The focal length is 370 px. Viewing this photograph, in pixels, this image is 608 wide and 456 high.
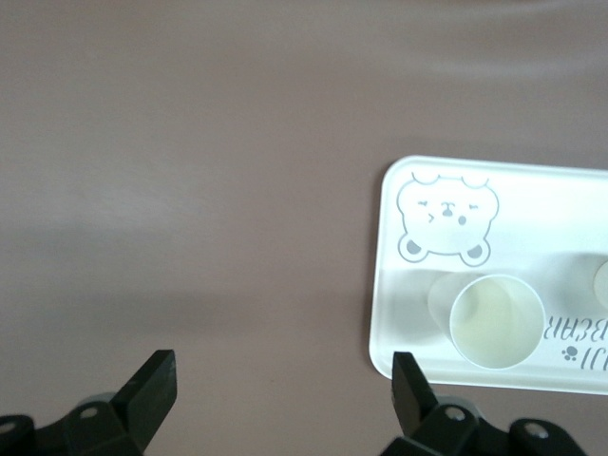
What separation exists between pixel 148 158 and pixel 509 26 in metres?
0.384

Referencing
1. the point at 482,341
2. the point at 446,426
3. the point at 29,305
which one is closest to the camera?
the point at 446,426

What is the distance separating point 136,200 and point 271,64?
19.1 cm

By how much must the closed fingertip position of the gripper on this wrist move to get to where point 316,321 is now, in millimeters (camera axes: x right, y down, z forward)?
(20, 28, 206)

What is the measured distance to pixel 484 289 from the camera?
0.367 metres

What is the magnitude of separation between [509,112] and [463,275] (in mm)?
171

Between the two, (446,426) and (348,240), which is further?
(348,240)

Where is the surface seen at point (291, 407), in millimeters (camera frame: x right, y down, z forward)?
(-16, 178, 372)

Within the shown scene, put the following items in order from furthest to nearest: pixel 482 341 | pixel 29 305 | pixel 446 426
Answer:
pixel 29 305 > pixel 482 341 > pixel 446 426

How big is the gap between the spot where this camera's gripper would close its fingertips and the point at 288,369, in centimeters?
22.1

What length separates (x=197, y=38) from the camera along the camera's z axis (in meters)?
0.363

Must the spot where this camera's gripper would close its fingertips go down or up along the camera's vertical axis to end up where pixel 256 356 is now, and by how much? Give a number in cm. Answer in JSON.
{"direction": "down", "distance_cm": 6.4}

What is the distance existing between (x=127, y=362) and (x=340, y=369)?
0.216 m

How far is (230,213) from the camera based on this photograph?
14.46 inches

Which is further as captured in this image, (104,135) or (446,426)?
(104,135)

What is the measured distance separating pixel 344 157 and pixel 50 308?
1.092ft

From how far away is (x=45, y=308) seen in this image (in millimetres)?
369

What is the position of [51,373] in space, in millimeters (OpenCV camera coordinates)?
(-259, 144, 371)

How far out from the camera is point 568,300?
37.0 cm

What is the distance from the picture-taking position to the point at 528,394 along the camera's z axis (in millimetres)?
373

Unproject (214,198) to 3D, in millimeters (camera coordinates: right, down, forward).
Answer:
(-92, -34, 367)

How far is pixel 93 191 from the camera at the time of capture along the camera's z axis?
366 millimetres

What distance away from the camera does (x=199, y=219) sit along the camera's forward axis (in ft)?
1.205

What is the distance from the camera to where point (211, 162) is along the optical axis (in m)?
0.366

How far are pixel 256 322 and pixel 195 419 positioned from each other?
0.118 meters

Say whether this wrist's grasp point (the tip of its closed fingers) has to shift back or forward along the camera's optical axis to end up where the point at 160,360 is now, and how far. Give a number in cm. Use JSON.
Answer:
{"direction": "back", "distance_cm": 2.4}
